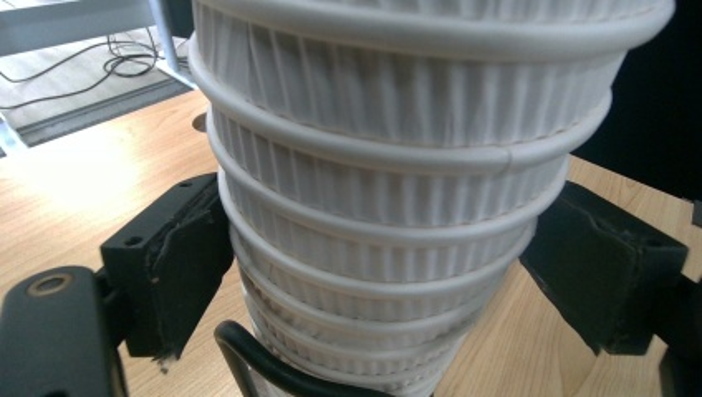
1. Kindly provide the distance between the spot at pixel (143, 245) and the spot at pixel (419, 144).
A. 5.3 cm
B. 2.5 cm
A
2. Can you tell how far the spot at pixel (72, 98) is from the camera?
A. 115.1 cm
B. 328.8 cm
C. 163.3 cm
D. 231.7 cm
C
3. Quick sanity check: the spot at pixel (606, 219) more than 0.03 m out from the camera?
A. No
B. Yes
B
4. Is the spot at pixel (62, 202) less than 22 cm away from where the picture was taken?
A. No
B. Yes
A
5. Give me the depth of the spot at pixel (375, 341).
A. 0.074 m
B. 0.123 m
A
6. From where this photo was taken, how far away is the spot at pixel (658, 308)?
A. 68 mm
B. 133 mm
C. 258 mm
A
